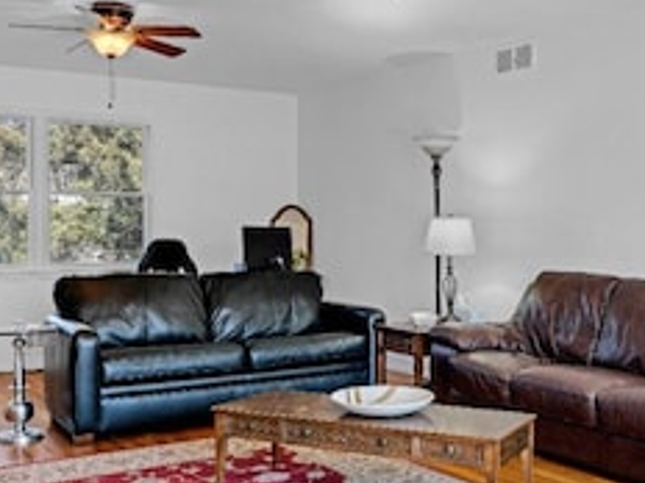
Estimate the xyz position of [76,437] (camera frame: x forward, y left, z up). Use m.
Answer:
(5.07, 1.38, -1.12)

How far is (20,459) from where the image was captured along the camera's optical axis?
4.66 metres

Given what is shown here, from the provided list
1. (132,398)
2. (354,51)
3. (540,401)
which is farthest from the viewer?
(354,51)

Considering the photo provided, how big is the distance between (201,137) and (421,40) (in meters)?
2.94

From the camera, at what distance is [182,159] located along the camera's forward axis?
8342 millimetres

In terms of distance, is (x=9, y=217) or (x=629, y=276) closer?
(x=629, y=276)

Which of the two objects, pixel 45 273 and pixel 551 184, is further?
pixel 45 273

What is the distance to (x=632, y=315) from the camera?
452 cm

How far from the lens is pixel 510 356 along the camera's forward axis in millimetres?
4849

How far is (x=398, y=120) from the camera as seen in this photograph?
288 inches

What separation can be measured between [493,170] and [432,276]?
1.12 metres

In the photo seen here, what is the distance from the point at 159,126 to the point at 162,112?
13 cm

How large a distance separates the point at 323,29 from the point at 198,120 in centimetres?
274

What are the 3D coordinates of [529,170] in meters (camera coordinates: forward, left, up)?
(5.93, -1.48, 0.50)

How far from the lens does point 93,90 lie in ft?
25.8

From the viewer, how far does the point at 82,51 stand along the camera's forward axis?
22.7 ft

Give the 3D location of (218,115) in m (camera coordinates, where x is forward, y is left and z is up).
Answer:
(8.50, 0.99, 1.24)

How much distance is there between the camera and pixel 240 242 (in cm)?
879

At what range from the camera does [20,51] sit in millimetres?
6856

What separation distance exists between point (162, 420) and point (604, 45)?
361 cm

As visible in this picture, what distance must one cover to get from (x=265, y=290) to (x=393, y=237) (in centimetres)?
177

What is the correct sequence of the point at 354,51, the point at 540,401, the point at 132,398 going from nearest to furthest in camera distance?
the point at 540,401 < the point at 132,398 < the point at 354,51

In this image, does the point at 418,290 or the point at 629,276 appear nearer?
the point at 629,276
